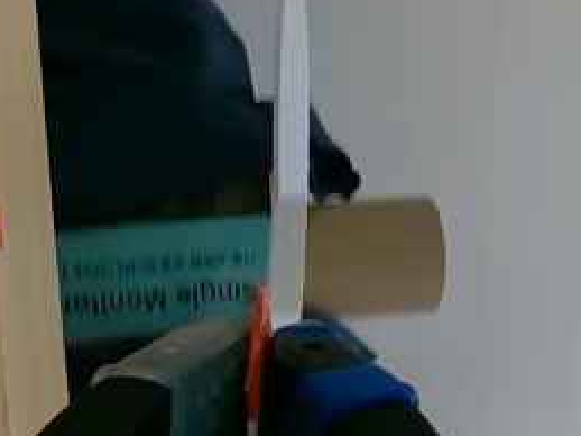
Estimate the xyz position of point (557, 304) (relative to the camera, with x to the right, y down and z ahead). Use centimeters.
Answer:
(35.9, 11.6, 115.7)

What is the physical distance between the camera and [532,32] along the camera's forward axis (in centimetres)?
92.5

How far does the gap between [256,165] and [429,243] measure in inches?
5.01

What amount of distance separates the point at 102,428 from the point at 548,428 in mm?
1339

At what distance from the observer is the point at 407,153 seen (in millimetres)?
1017

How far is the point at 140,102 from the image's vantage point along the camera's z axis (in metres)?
0.52

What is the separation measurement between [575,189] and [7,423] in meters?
0.81

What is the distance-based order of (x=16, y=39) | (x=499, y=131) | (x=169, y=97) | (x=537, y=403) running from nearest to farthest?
(x=16, y=39) → (x=169, y=97) → (x=499, y=131) → (x=537, y=403)

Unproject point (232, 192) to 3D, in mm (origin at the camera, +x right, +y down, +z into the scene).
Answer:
(-34, -14, 538)

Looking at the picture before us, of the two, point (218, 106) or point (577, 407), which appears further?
point (577, 407)

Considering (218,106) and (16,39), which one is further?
(218,106)

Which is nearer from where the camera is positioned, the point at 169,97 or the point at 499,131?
the point at 169,97

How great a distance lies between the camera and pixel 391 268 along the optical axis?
22.47 inches

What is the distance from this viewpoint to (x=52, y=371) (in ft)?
1.44

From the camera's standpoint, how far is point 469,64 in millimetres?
948

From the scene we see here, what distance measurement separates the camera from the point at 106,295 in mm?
526

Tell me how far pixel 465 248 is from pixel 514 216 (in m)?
0.07

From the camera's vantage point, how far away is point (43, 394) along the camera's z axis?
0.42 meters

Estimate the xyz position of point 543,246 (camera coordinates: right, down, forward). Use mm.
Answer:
(320, 35, 1095)

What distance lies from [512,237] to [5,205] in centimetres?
79.2

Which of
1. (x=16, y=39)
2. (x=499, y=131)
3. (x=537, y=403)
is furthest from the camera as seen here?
(x=537, y=403)

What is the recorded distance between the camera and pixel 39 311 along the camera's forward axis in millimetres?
432

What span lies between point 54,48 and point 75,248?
11.4 centimetres
